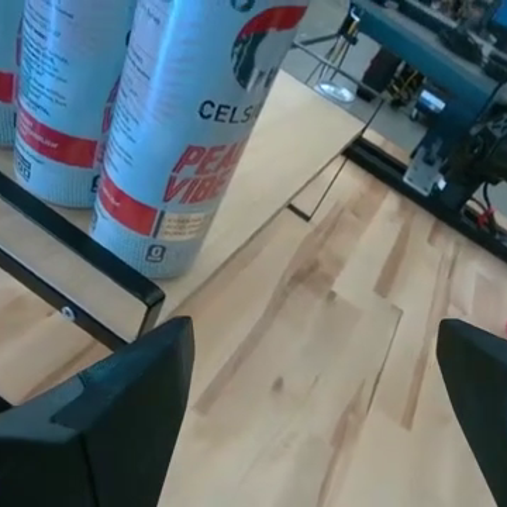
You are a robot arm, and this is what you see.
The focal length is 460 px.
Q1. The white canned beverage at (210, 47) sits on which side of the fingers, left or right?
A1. Left.

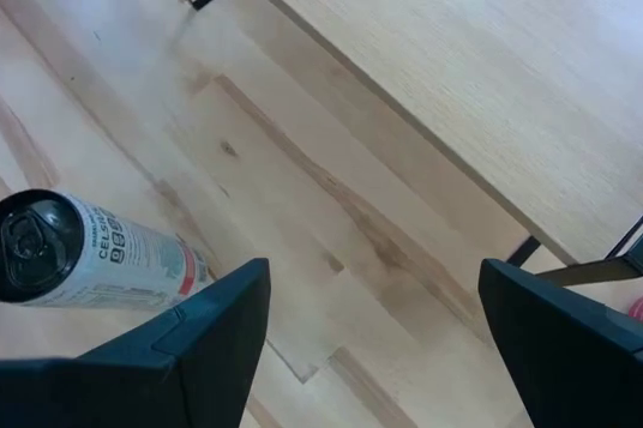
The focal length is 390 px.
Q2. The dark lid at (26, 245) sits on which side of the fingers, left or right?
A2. Left.

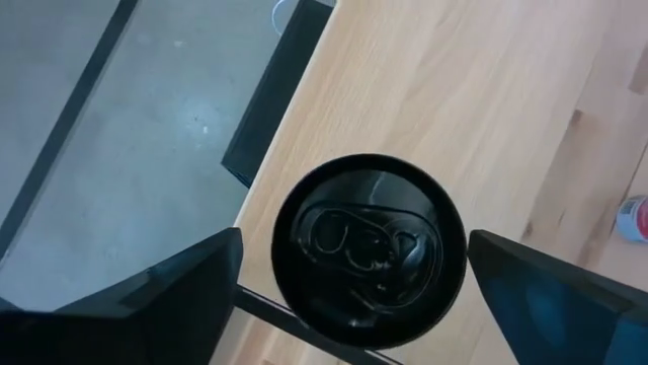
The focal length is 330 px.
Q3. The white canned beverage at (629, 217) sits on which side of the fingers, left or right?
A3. Right.

